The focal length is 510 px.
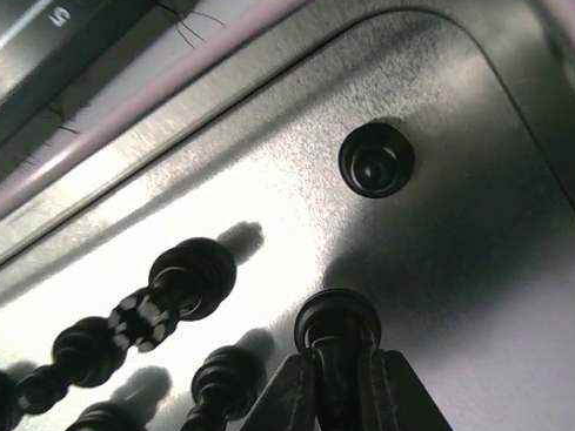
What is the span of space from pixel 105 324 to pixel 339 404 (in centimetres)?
6.7

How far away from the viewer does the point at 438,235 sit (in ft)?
0.362

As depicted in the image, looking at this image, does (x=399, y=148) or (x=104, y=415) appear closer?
(x=399, y=148)

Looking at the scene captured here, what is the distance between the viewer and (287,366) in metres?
0.086

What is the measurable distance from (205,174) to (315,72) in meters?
0.034

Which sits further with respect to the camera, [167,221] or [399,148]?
[167,221]

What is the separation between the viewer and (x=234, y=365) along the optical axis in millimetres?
120

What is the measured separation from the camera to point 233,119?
113 mm

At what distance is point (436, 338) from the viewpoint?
0.115 m

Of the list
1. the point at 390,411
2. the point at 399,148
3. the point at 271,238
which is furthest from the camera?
the point at 271,238

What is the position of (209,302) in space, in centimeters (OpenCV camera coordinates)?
(-1.7, 1.9, 11.3)

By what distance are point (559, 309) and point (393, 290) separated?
0.038 metres

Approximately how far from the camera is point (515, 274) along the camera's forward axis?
0.109 meters

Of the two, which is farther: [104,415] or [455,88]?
[104,415]

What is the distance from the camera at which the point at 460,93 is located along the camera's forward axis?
0.338 feet

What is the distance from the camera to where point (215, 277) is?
0.379 ft

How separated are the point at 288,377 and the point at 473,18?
79 mm

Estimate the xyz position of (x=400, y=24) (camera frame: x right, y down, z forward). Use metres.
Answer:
(0.024, -0.040, 0.102)

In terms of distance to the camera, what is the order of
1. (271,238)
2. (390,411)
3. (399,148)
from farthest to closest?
1. (271,238)
2. (399,148)
3. (390,411)

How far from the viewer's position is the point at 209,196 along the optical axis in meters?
0.118

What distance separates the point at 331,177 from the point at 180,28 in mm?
48

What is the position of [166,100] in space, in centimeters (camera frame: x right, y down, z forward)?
(-2.7, -2.6, 11.5)

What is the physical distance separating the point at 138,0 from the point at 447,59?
0.063 meters
